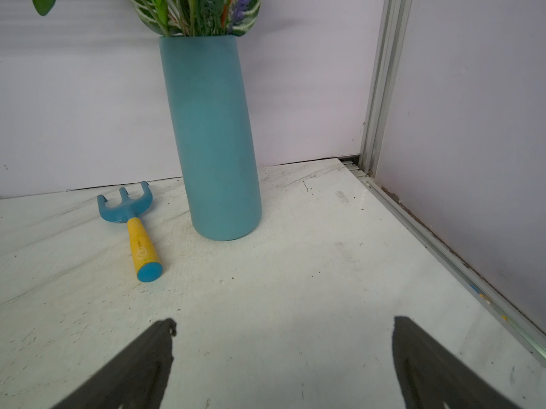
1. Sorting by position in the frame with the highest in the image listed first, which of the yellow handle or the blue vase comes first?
The blue vase
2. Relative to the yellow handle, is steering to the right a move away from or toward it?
Away from
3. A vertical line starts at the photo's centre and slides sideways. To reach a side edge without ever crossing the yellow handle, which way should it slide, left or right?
Right
